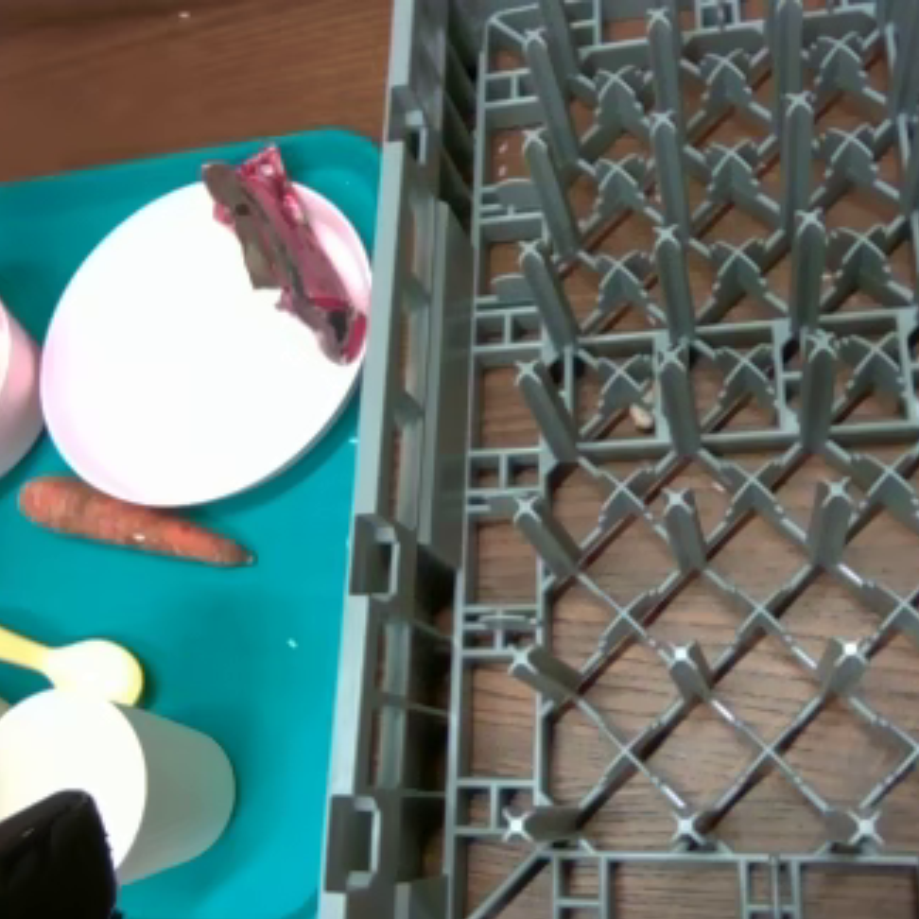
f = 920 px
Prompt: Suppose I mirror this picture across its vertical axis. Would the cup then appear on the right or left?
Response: right

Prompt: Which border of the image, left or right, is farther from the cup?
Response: right

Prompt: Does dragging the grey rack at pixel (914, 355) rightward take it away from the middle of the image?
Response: yes

